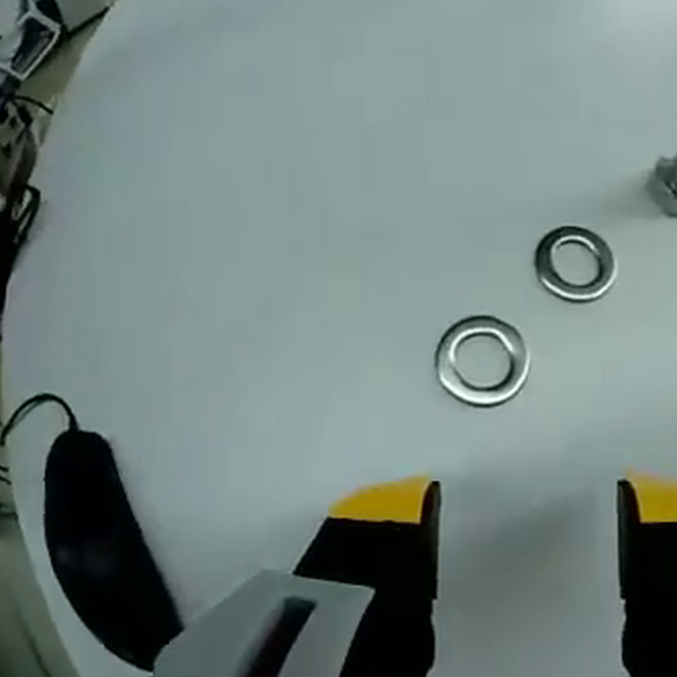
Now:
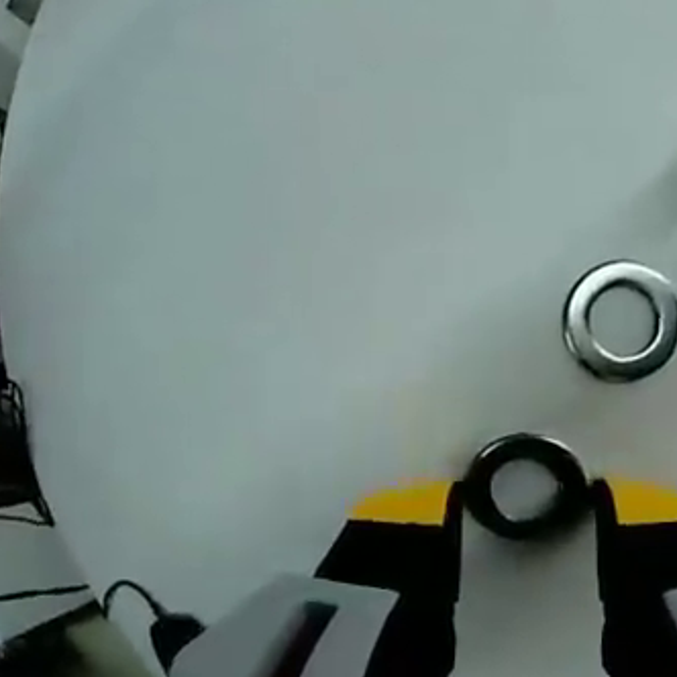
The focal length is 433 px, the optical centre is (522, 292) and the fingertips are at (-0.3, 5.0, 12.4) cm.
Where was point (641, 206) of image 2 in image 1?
[596, 202]
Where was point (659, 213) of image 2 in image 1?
[610, 209]
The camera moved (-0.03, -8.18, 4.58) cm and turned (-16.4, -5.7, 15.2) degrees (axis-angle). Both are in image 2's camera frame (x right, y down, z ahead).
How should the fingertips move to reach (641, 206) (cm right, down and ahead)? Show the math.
Same point in image 1: (596, 202)
Lens distortion: small
Without the rotation = (596, 202) rotated by (16.4, 5.7, -15.2) degrees = (604, 32)
Parallax in y = 32 - 206 = -174 px
Pixels from centre = 32 - 292 = -260 px
Depth = (focal length * move down - pixels from centre * move ahead) / parallax = (433 * (-8.18) - (-260) * 4.58) / (-174) = (-3541.94 - (-1190.8)) / (-174) = -2351.14 / (-174) = 13.5 cm
Right of the camera ~ 3.9 cm
Down from the camera ~ -2.8 cm
From the fingertips = (right, down, depth) - fingertips = (3.9, -2.8, 13.5) - (-0.3, 5.0, 12.4) = (4.2, -7.8, 1.1) cm
If I closed now, would that point be between the fingertips? no
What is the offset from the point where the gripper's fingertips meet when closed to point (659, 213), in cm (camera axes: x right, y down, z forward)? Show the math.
Same point in image 1: (610, 209)
Lens distortion: small
Without the rotation = (610, 209) rotated by (16.4, 5.7, -15.2) degrees = (622, 36)
Parallax in y = 36 - 213 = -177 px
Pixels from centre = 36 - 292 = -256 px
Depth = (focal length * move down - pixels from centre * move ahead) / parallax = (433 * (-8.18) - (-256) * 4.58) / (-177) = (-3541.94 - (-1172.48)) / (-177) = -2369.46 / (-177) = 13.4 cm
Right of the camera ~ 4.5 cm
Down from the camera ~ -2.6 cm
From the fingertips = (right, down, depth) - fingertips = (4.5, -2.6, 13.4) - (-0.3, 5.0, 12.4) = (4.8, -7.6, 1.0) cm
If I closed now, would that point be between the fingertips? no
